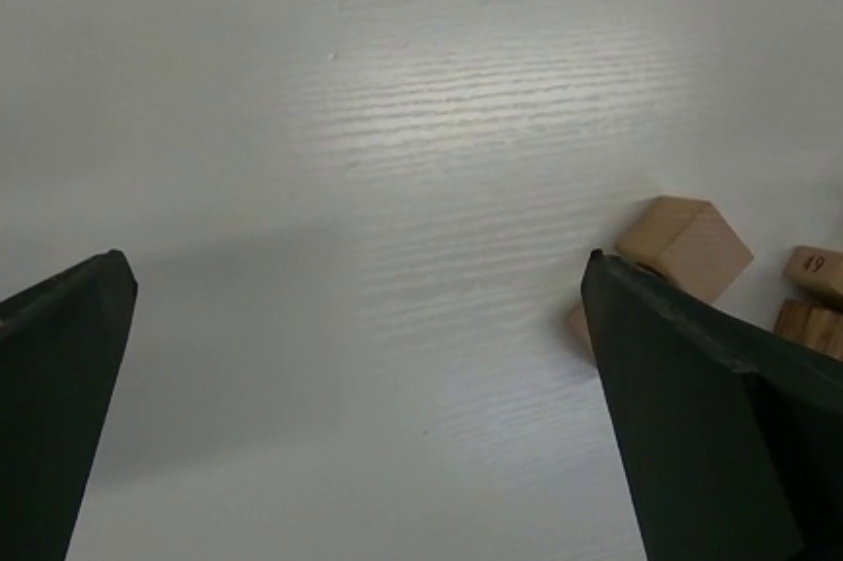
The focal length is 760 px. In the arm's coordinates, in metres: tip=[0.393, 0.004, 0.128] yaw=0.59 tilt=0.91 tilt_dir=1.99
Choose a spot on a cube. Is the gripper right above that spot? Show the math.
Cube: pixel (690, 247)
Where the gripper would land: (295, 238)
Offset right in the picture ≈ 0.139 m
Offset up in the picture ≈ -0.005 m
Picture right, in the arm's axes = (cos(yaw), sin(yaw)) = (cos(0.59), sin(0.59)) = (0.831, 0.556)
Picture up, in the arm's axes = (-sin(yaw), cos(yaw)) = (-0.556, 0.831)
Move = offset right × picture right + offset up × picture up = 0.139 × (0.831, 0.556) + (-0.005) × (-0.556, 0.831) = (0.118, 0.073) m
Goal = tip + move = (0.393, 0.004) + (0.118, 0.073) = (0.511, 0.077) m
Distance to move = √(0.118² + 0.073²) = 0.139 m
Lined up (within 0.02 m)? 0.139 ≥ 0.02, so no
